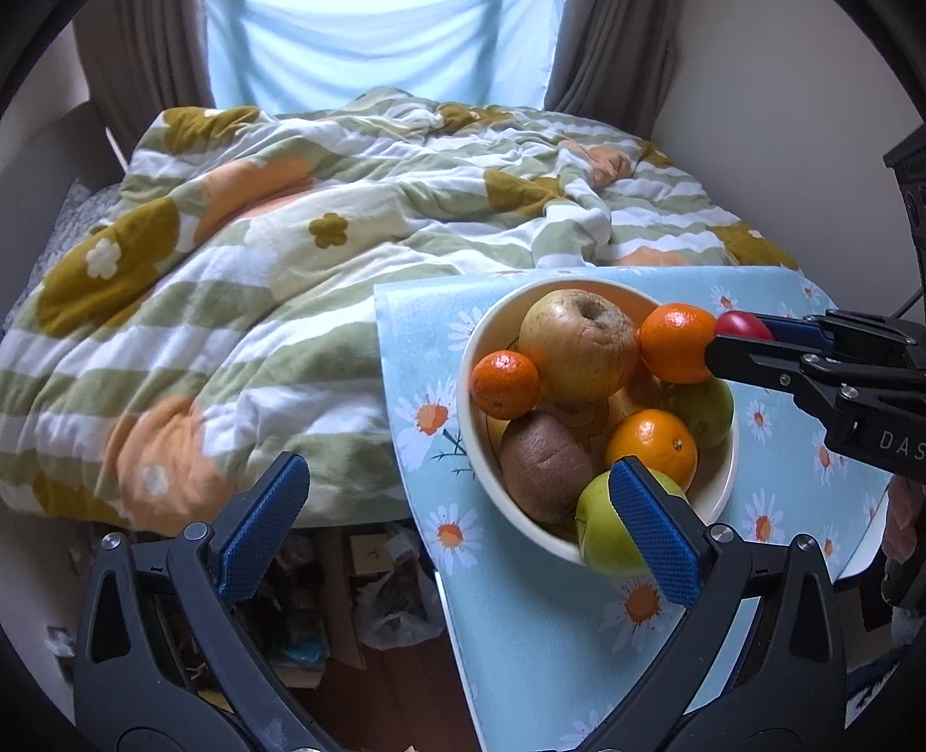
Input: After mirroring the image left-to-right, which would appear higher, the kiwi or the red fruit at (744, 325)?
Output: the red fruit
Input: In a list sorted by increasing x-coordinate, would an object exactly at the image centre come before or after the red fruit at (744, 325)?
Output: before
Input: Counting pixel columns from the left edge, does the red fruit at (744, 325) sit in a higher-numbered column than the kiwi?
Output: yes
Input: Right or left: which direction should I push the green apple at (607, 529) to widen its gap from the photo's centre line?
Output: right
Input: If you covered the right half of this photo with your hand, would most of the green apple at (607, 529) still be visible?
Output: no
